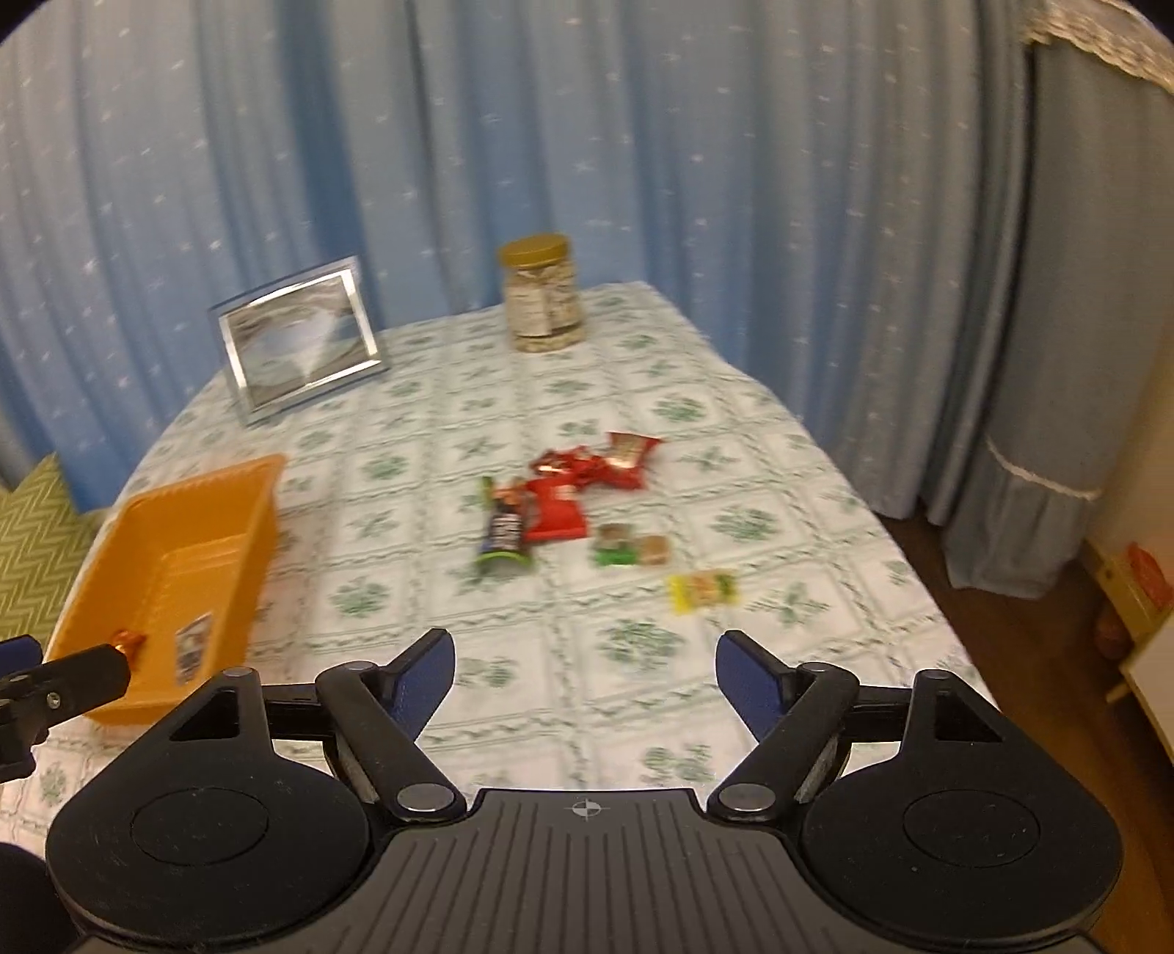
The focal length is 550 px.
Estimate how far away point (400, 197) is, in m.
0.743
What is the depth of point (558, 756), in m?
0.286
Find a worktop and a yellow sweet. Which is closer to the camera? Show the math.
Worktop: at (514, 412), depth ≈ 58.0 cm
Yellow sweet: at (701, 591), depth ≈ 36.5 cm
Comparison: 36.5 < 58.0
Closer to the camera: yellow sweet
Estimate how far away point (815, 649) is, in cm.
31.7
